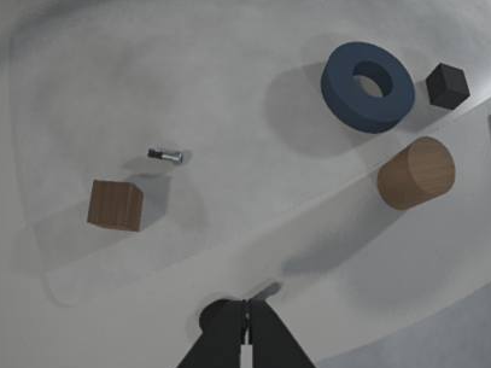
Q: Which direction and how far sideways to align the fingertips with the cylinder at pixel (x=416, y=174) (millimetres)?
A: 95 mm right to line up with the cylinder at pixel (x=416, y=174).
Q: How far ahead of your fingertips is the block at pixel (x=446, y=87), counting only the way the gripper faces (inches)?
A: The block at pixel (x=446, y=87) is 2.6 in ahead.
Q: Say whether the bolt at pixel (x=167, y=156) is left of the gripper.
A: yes
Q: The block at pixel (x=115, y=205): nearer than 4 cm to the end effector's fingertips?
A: no
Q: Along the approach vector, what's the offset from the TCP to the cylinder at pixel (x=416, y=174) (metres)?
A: Close to 0.024 m.
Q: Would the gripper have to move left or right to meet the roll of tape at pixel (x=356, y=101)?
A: Right!
